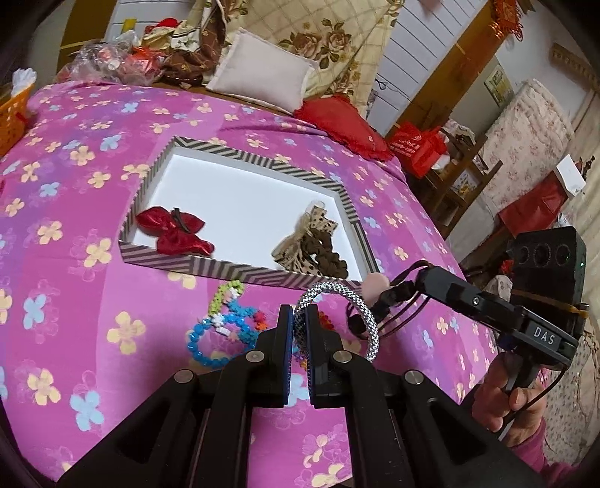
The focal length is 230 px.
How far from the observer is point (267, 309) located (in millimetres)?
243

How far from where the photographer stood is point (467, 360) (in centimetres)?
35.1

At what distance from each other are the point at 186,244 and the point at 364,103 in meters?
1.118

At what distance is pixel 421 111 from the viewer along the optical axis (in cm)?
112.0

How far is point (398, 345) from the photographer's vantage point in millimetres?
294

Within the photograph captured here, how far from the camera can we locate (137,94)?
15.64 inches

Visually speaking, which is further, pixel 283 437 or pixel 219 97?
pixel 219 97

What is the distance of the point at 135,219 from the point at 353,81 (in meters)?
1.094

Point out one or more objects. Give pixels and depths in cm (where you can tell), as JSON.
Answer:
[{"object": "bed", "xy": [75, 195]}, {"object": "blue bead bracelet", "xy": [210, 345]}, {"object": "striped box", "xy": [240, 271], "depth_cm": 22.5}, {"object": "black-and-white braided ring", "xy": [347, 304]}, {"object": "red bow", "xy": [174, 231], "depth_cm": 19.6}, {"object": "brown scrunchie", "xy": [311, 247], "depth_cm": 28.9}]

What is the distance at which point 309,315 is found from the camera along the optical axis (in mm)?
106

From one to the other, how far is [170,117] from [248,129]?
0.189 metres

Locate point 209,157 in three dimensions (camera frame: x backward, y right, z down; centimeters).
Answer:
(-33.7, -15.1, -15.7)

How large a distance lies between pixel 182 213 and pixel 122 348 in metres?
0.167

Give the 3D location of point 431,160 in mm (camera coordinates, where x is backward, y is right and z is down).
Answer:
(-1082, 745, -519)

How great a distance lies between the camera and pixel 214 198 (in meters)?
0.302

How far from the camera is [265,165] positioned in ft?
1.225

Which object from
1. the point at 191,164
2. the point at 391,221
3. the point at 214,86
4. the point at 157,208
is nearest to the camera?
the point at 157,208

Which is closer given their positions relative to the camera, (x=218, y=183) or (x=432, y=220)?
(x=218, y=183)
